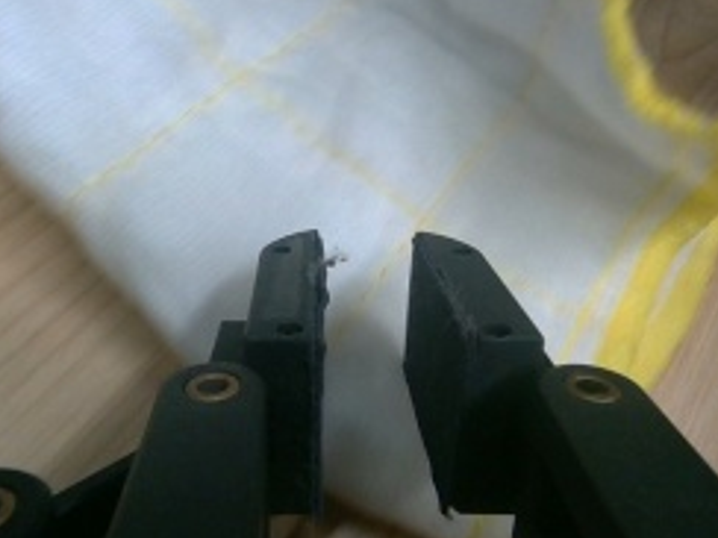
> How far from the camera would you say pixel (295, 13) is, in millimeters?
~155 mm
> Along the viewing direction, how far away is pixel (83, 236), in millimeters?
~111 mm
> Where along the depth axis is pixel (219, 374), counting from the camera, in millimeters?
~70 mm
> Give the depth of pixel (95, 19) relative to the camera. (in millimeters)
~129 mm
